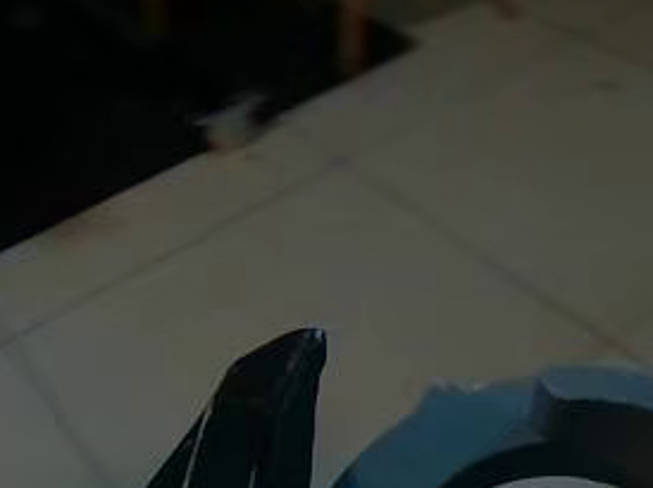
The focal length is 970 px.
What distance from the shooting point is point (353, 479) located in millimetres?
96

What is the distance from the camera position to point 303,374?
0.322 ft

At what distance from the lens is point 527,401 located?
0.339 feet

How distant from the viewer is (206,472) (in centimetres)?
8.1
